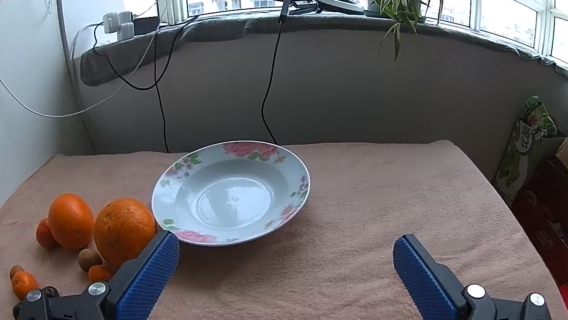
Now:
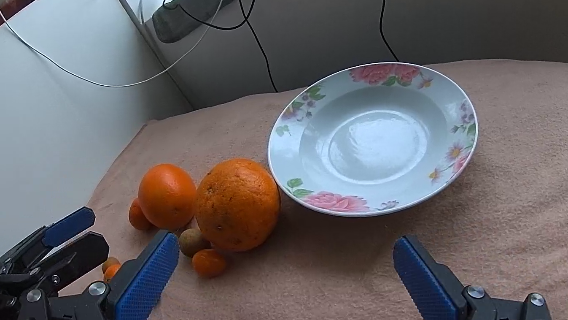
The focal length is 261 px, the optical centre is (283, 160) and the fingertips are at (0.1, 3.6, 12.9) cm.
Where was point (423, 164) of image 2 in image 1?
[264, 217]
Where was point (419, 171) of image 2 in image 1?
[260, 222]
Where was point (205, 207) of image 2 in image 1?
[103, 229]
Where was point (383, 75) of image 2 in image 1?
[248, 151]
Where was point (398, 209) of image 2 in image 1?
[235, 243]
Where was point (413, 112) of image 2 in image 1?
[266, 181]
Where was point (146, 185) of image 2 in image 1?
[56, 208]
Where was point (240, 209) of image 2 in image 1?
[128, 233]
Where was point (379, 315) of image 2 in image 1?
[225, 317]
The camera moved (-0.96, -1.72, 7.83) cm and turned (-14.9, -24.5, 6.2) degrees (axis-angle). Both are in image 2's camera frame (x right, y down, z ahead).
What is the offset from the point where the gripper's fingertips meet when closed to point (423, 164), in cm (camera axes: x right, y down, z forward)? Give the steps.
Same point in image 1: (264, 217)
Lens distortion: too large to triangulate
Estimated depth: about 17.9 cm
Right of the camera: about 10.7 cm
Down from the camera: about 0.3 cm
From the fingertips = (right, down, depth) - fingertips = (10.7, 0.3, 17.9) - (0.1, 3.6, 12.9) = (10.6, -3.3, 5.0) cm
Between the fingers? no
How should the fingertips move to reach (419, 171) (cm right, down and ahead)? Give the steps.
Same point in image 1: (260, 222)
Lens distortion: too large to triangulate
Estimated depth: about 17.4 cm
Right of the camera: about 10.1 cm
Down from the camera: about 0.8 cm
From the fingertips = (right, down, depth) - fingertips = (10.1, 0.8, 17.4) - (0.1, 3.6, 12.9) = (10.0, -2.8, 4.5) cm
Between the fingers? no
